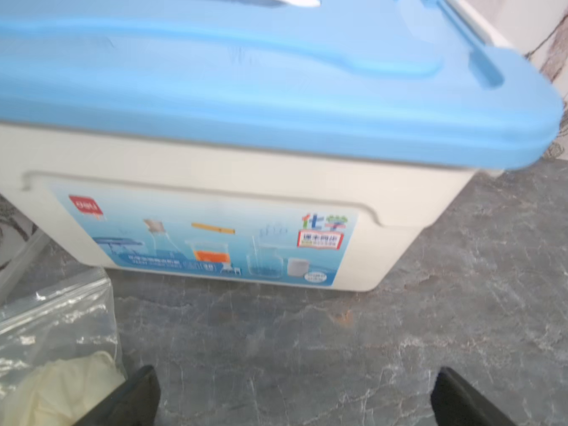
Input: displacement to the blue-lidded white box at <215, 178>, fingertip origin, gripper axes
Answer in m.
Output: The fingertips need to go 0.038 m left, 0.043 m up and 0.073 m forward.
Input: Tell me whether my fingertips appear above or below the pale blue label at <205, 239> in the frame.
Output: In the frame, the fingertips are below the pale blue label at <205, 239>.
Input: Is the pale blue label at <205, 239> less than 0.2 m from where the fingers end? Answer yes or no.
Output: yes
